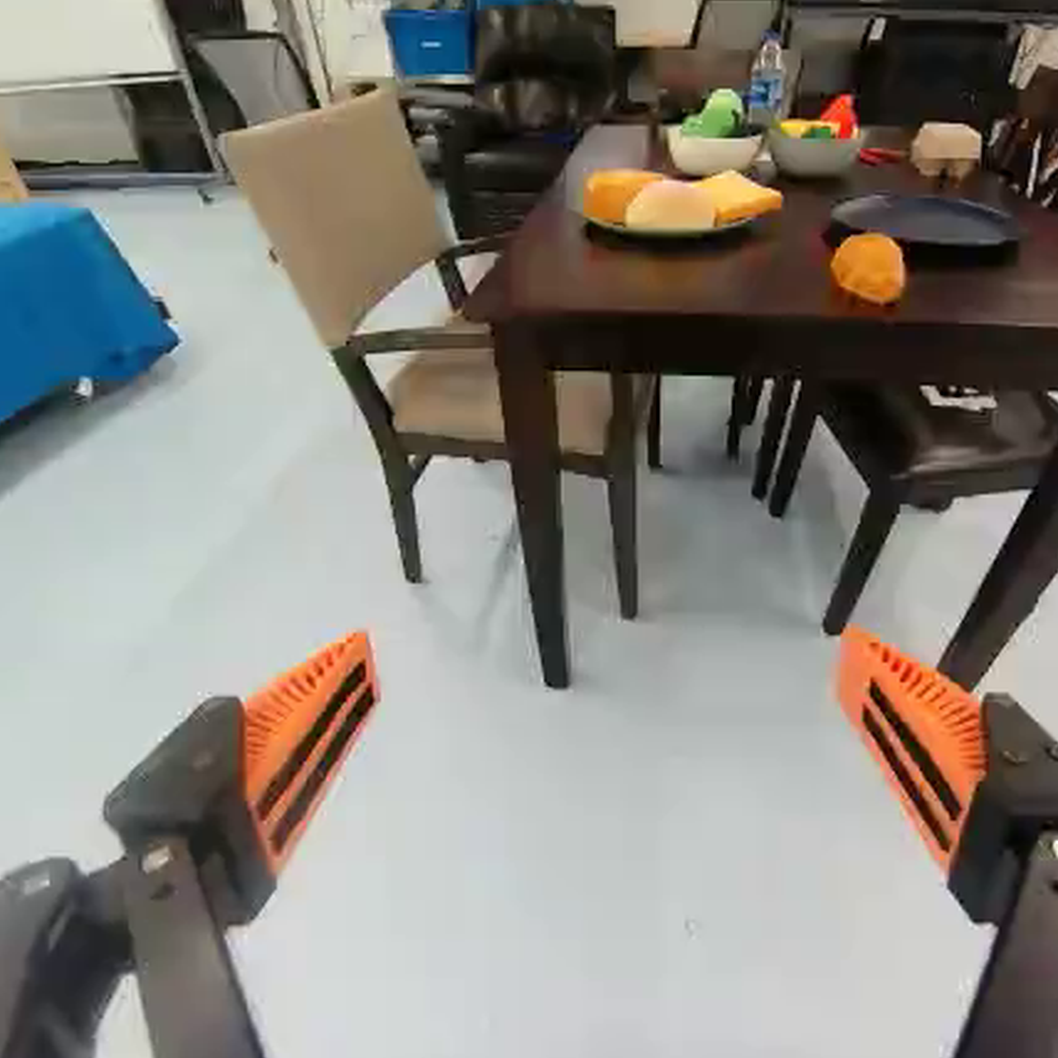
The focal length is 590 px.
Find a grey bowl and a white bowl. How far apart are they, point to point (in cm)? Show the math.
Grey bowl: at (799, 156), depth ~ 98.1 cm
White bowl: at (695, 156), depth ~ 99.0 cm
Offset across the image ~ 17.3 cm
Depth offset = 99.0 - 98.1 = 0.9 cm
Distance = sqrt(offset across the image**2 + depth offset**2) = sqrt(17.3**2 + 0.9**2) = 17.3 cm
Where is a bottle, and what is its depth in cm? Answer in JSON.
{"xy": [767, 82], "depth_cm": 98.6}
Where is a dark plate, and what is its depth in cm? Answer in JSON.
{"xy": [960, 221], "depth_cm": 83.0}
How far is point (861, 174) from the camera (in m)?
1.075
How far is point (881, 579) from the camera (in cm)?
129.0
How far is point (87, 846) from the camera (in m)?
0.898
